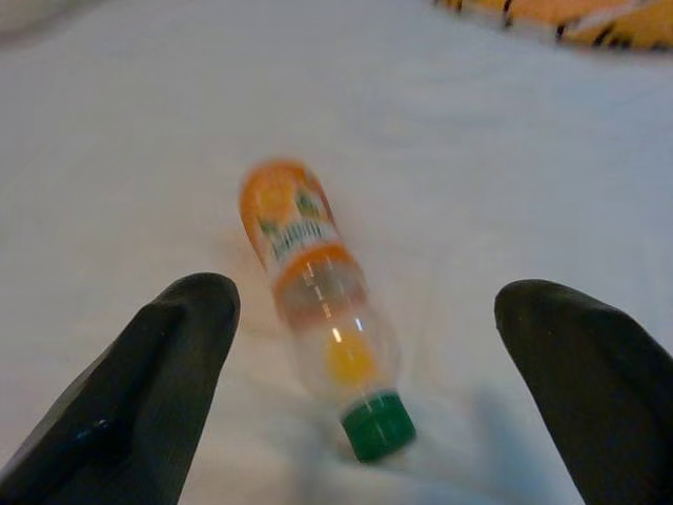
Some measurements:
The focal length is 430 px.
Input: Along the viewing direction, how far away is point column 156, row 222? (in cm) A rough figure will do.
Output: 33 cm
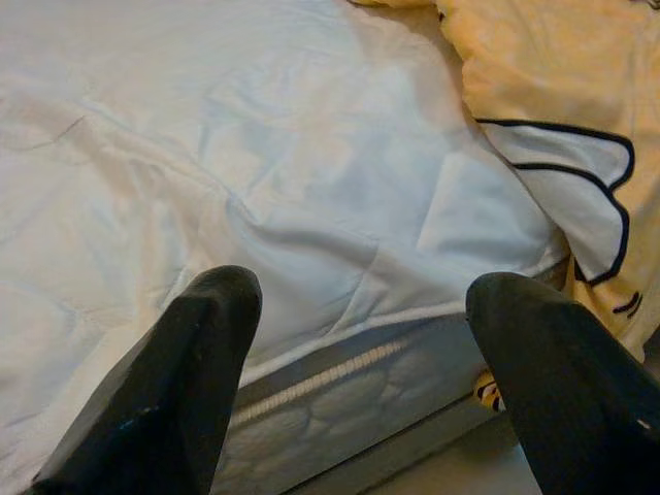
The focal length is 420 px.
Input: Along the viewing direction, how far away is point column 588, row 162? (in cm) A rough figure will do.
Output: 31 cm
